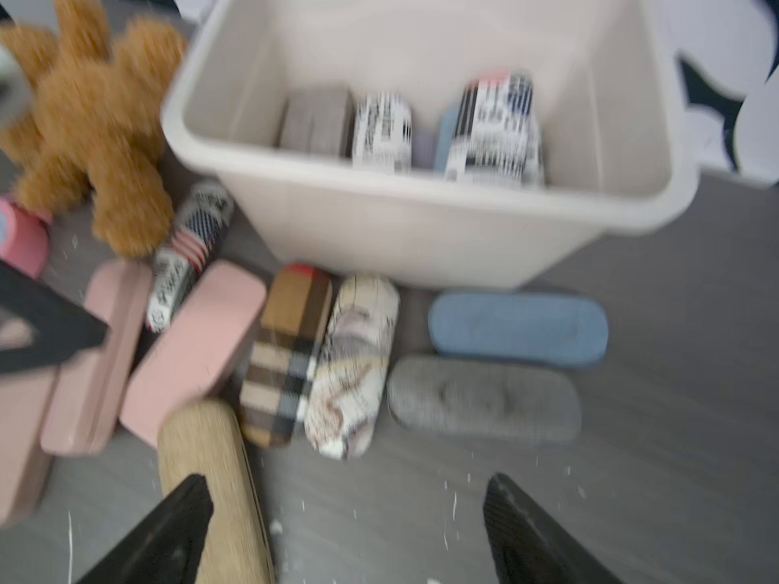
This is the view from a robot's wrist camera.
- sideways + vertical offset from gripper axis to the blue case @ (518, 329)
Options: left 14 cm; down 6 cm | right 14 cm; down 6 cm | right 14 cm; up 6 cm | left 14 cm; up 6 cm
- right 14 cm; down 6 cm
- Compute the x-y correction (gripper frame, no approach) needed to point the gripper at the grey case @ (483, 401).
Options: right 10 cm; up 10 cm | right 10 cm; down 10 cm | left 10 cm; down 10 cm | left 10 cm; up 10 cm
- right 10 cm; down 10 cm
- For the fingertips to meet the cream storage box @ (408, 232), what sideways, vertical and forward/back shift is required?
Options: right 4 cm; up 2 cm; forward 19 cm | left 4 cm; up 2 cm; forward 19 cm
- right 4 cm; up 2 cm; forward 19 cm
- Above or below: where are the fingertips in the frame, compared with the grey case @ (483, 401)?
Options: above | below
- below
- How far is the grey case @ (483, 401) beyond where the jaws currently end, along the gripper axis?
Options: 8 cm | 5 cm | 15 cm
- 15 cm
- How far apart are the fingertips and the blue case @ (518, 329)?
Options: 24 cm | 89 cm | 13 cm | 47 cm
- 24 cm
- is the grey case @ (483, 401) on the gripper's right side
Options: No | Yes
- Yes
